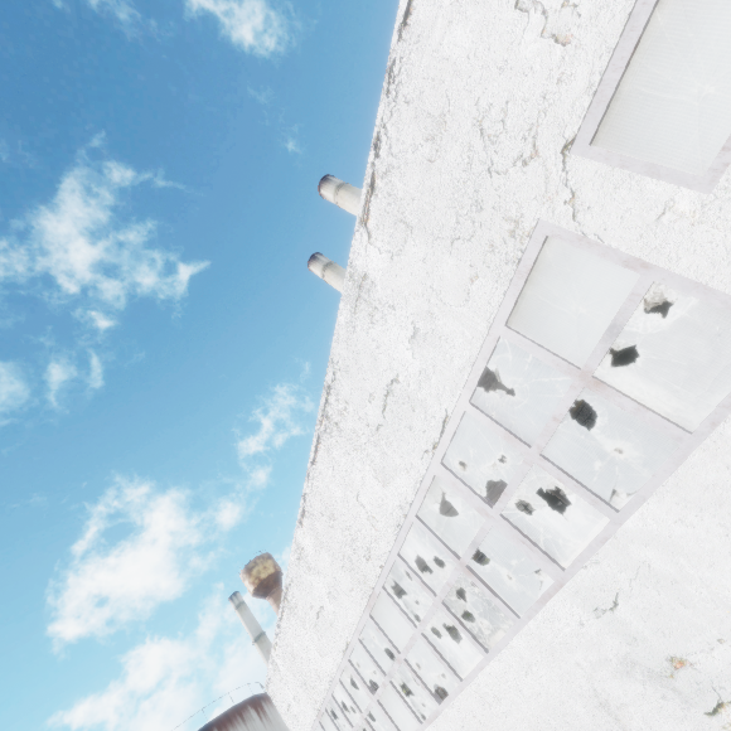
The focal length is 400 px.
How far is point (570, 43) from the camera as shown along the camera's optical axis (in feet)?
12.6

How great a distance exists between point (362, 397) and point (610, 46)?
5657mm

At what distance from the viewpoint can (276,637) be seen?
47.8 feet

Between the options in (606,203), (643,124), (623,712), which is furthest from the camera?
(643,124)

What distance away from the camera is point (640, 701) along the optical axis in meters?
4.89

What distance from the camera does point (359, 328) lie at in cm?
706

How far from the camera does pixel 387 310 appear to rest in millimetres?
6469

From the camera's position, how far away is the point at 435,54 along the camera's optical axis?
4865mm

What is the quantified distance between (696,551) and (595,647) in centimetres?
217

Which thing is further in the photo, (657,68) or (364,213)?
(657,68)

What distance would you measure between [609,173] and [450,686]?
2270cm

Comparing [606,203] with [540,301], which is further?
[540,301]

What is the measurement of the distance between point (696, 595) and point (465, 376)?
3492mm

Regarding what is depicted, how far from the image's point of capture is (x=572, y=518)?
1785 centimetres

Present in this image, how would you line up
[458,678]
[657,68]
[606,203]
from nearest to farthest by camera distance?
[606,203]
[458,678]
[657,68]

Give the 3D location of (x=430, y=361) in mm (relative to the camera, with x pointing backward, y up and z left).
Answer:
(-6070, 59, -1003)

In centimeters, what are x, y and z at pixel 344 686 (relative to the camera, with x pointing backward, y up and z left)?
(-1155, -937, 57)

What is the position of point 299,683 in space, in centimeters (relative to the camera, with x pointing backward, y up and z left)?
(-1408, -1129, 230)

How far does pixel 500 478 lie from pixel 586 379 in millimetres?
21316

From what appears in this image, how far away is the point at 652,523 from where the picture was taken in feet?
14.1

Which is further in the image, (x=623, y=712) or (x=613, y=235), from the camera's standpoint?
(x=623, y=712)

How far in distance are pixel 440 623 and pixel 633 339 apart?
41.4 m

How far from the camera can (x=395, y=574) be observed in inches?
723
